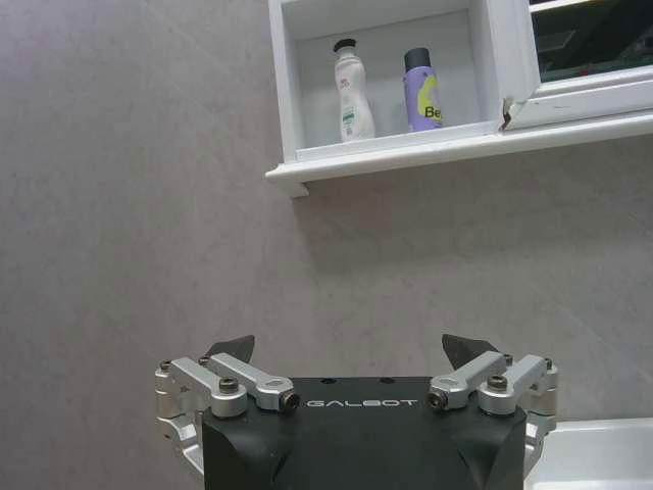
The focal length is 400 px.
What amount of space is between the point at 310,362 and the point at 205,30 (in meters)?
0.555

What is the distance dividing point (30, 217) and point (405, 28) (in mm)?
688

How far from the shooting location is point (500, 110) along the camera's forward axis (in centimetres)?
47.1

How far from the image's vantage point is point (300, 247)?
0.612 metres

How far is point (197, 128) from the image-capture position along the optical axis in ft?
2.106

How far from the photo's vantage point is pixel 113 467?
0.651 meters

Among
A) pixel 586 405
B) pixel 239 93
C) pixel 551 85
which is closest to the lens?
pixel 551 85

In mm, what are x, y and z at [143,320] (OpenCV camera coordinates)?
(-303, 113, 649)

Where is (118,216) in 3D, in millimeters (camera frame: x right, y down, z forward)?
(-348, -56, 658)

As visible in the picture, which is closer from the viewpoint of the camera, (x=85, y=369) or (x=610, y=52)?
(x=610, y=52)

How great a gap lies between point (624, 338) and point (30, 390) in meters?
0.925

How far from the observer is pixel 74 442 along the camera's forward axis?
0.659m

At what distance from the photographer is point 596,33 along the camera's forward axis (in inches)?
19.69

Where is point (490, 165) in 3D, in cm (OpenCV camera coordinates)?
(23.0, -12.1, 57.1)

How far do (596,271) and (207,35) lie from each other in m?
0.684

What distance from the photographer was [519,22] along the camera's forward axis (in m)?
0.466

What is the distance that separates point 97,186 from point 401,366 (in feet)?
1.875

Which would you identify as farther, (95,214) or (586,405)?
(95,214)

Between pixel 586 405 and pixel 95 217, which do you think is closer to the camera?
pixel 586 405

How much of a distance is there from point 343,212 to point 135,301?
0.369 metres

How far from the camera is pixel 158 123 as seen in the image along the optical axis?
652 mm

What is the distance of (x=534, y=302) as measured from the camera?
0.558m

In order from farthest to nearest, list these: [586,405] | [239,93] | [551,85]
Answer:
[239,93]
[586,405]
[551,85]
